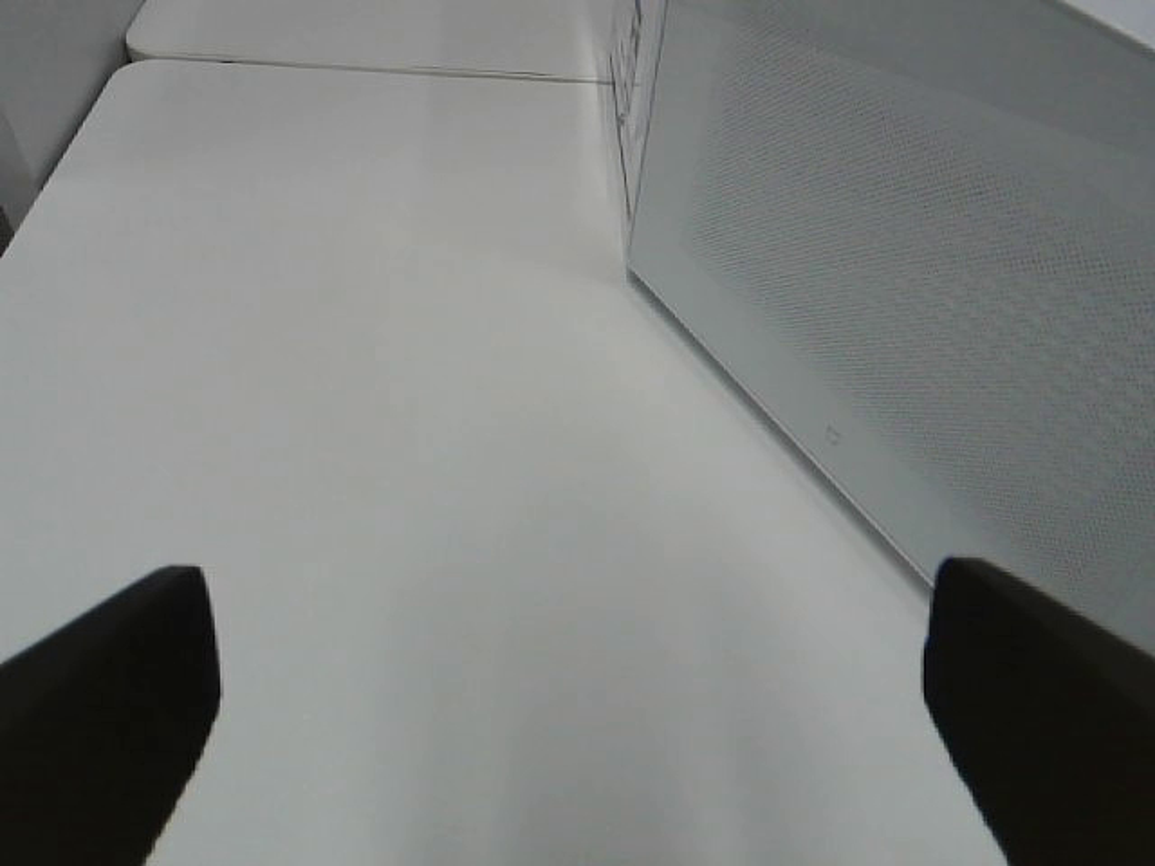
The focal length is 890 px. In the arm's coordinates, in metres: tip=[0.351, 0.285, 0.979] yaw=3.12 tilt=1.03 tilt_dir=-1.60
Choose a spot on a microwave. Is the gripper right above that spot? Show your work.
Microwave: pixel (903, 271)
Going straight down, the gripper lands: below the picture
Offset right in the picture ≈ 0.124 m
Offset up in the picture ≈ 0.187 m
Picture right, in the arm's axes = (cos(yaw), sin(yaw)) = (cos(3.12), sin(3.12)) = (-1.000, 0.022)
Picture up, in the arm's axes = (-sin(yaw), cos(yaw)) = (-0.022, -1.000)
Move = offset right · picture right + offset up · picture up = 0.124 · (-1.000, 0.022) + 0.187 · (-0.022, -1.000) = (-0.128, -0.184) m
Target = tip + move = (0.351, 0.285) + (-0.128, -0.184) = (0.223, 0.101) m
Length of the move = √((-0.128)² + (-0.184)²) = 0.224 m
Lined up (within 0.02 m)? 0.224 ≥ 0.02, so no
